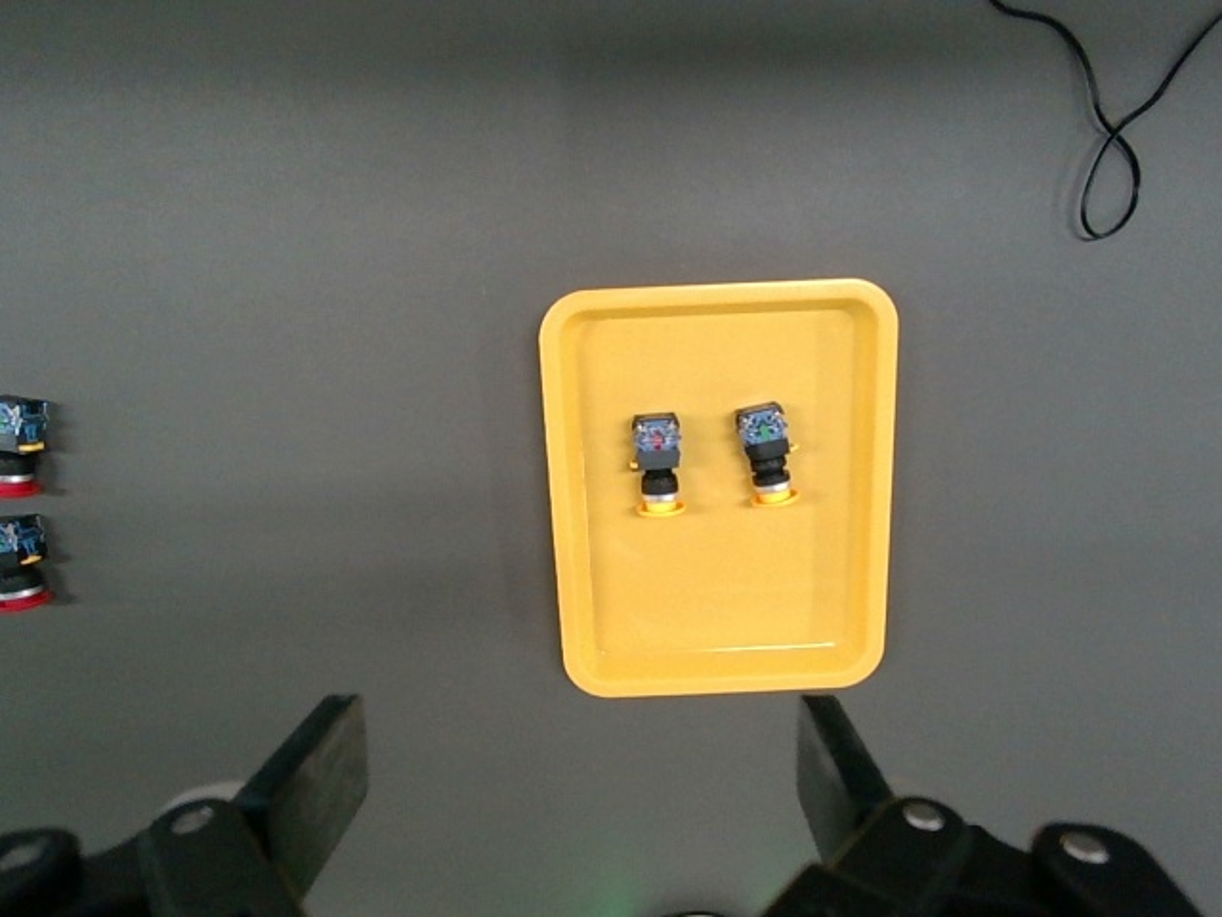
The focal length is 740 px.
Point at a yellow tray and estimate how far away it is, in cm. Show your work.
Location: (732, 593)
Edge pixels: (716, 284), (733, 691)
Span in the image = √((733 - 716)² + (691 - 284)²) = 407 px
True span ≈ 33.5 cm
Distance from the camera = focal length · true span / span in the image = 740 · 33.5 / 407 = 60.9 cm
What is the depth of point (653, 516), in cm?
58.6
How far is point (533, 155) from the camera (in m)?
0.547
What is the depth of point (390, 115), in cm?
54.2
